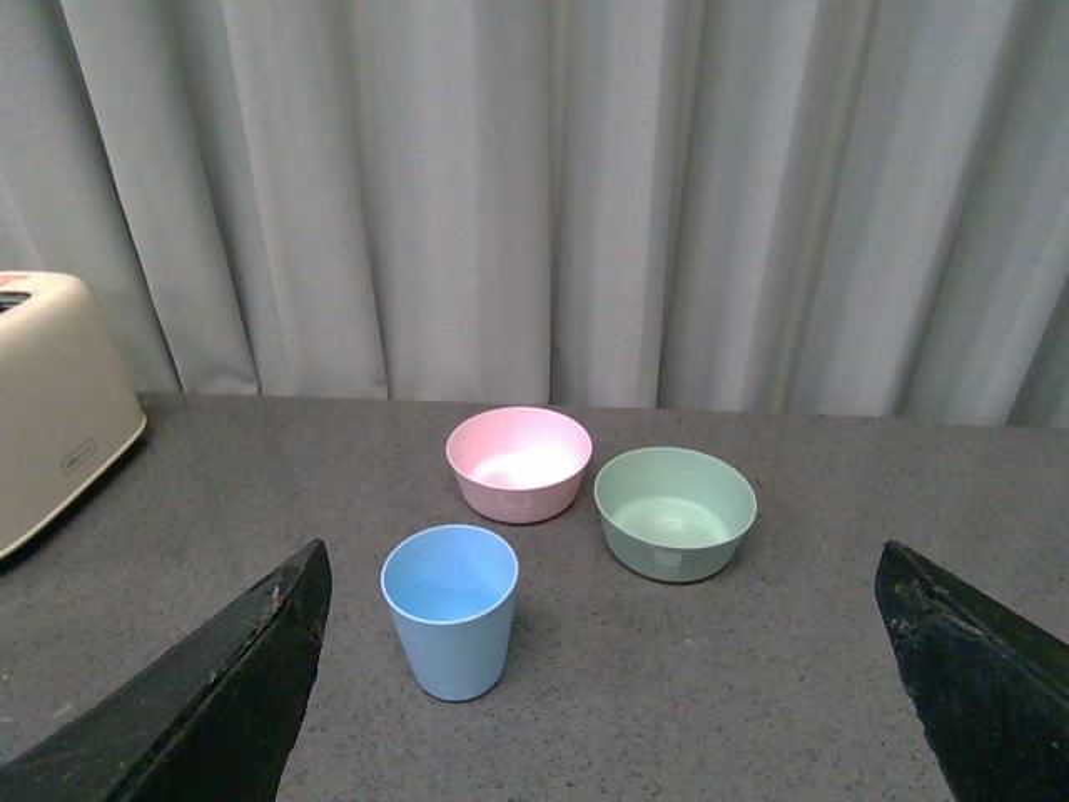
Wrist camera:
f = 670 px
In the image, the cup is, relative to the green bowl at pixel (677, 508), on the left.
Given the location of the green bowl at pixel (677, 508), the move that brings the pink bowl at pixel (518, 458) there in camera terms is 13.1 cm right, 3.6 cm down and 6.3 cm back.
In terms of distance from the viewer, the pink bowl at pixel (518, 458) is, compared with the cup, farther.
